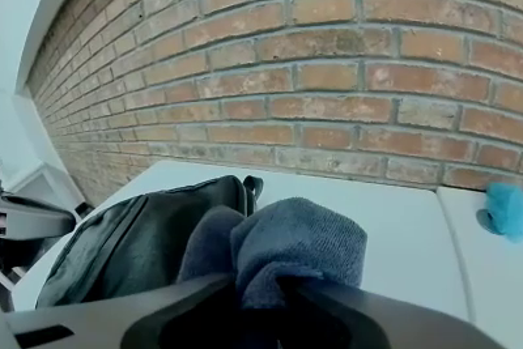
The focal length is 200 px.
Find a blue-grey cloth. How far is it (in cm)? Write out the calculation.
Position in the image: (296, 237)
Endpoints: (266, 206), (278, 308)
Span in pixels = sqrt((278 - 266)^2 + (308 - 206)^2) = 103 px
Actual span ≈ 5.2 cm
Depth = focal length * actual span / span in pixels = 200 * 5.2 / 103 = 10.1 cm
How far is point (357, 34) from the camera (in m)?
0.260
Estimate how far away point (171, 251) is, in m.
0.161
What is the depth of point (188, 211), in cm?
20.8
